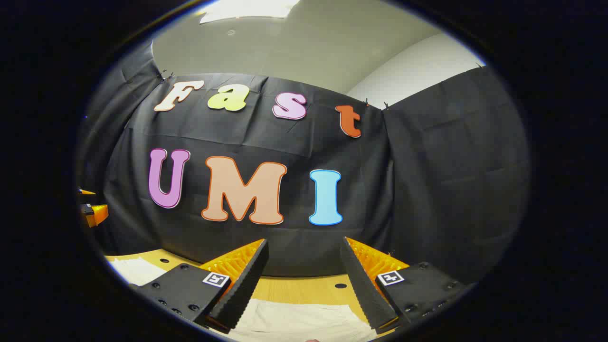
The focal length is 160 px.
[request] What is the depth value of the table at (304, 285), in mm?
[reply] 527 mm
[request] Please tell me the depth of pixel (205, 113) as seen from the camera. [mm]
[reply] 579 mm
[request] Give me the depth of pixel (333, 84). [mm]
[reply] 2114 mm
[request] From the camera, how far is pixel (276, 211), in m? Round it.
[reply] 0.61 m
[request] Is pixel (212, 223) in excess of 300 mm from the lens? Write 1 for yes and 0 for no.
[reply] 1
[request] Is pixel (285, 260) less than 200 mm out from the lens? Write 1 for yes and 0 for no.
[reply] 0
